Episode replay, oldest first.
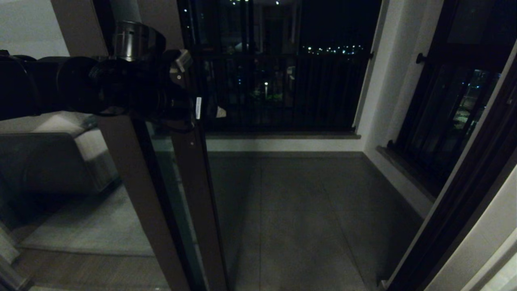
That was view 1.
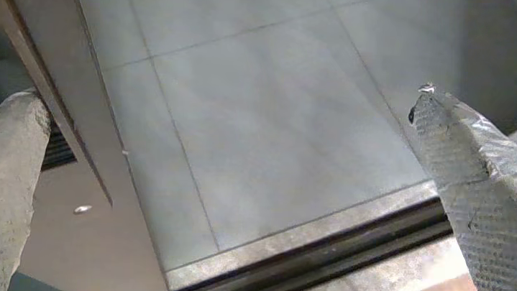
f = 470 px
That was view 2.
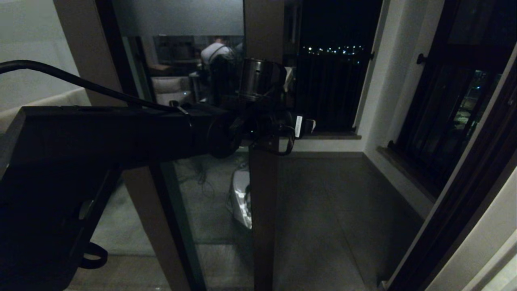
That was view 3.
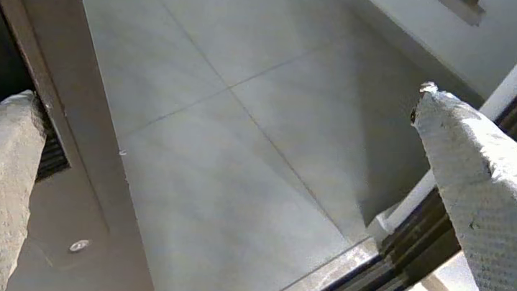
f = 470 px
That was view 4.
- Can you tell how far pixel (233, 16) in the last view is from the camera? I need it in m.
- 1.55m
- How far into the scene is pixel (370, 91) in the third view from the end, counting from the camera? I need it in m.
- 1.40m
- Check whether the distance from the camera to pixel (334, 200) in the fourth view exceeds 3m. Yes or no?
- no
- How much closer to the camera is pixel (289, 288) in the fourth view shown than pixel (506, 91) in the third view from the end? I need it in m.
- 0.31m
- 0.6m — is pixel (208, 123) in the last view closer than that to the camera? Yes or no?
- no
